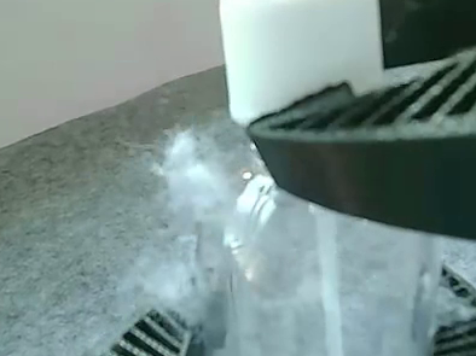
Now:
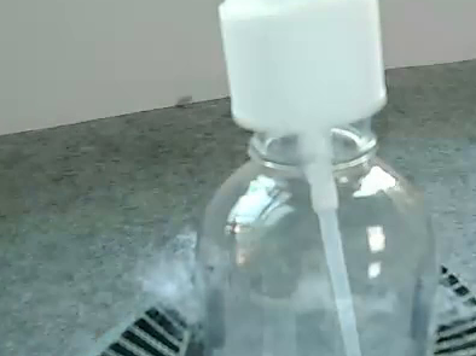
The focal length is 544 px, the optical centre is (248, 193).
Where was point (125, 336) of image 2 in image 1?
on the gripper
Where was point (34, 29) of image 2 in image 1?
out of view
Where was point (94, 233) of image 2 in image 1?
out of view
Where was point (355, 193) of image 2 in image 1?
moved
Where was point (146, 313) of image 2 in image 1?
on the gripper
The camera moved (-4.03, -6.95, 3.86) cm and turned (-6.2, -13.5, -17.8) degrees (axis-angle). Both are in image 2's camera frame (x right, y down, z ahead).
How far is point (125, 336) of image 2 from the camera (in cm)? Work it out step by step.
In image 1: it moves with the camera, so can't triangulate
Depth by eye ≈ 10.2 cm
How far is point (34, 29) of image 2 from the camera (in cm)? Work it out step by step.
In image 1: out of view, so can't triangulate
Depth by eye ≈ 37.3 cm
